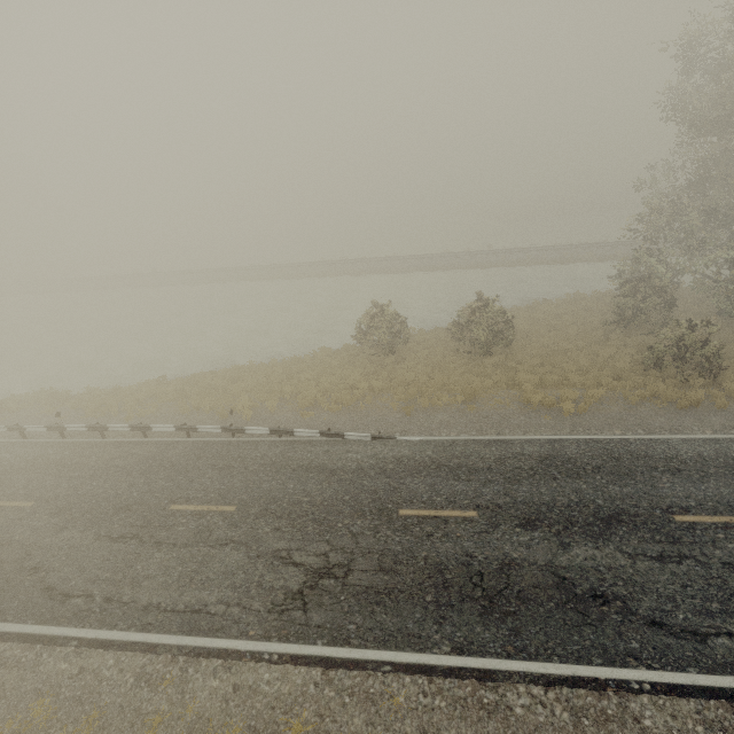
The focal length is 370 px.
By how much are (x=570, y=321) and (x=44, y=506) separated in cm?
2659

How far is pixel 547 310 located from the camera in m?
25.2

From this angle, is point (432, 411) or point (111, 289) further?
point (111, 289)

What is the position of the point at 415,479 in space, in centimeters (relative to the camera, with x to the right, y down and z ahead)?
(159, 369, 1199)

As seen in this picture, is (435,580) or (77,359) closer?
(435,580)

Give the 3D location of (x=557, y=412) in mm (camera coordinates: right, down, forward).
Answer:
(7768, 1843, 14930)

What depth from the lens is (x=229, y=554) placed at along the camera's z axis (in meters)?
10.2

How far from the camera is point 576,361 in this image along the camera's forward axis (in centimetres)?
1845

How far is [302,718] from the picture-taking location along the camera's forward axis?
23.2 feet

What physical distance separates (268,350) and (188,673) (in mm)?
18367

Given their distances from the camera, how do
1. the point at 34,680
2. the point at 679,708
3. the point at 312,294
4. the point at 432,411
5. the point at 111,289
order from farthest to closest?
the point at 111,289, the point at 312,294, the point at 432,411, the point at 34,680, the point at 679,708

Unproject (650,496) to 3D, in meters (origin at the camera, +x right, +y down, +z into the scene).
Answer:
(8.19, 3.72, 10.59)

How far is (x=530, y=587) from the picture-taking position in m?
8.66

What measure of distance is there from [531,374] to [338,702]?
582 inches

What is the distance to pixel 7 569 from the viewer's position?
1045 centimetres

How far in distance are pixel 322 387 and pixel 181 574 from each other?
32.5 feet

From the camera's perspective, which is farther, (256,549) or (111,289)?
(111,289)

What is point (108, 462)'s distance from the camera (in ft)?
47.0

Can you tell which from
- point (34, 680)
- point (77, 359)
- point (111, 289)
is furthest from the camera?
point (111, 289)

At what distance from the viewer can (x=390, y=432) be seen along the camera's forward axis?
1471cm
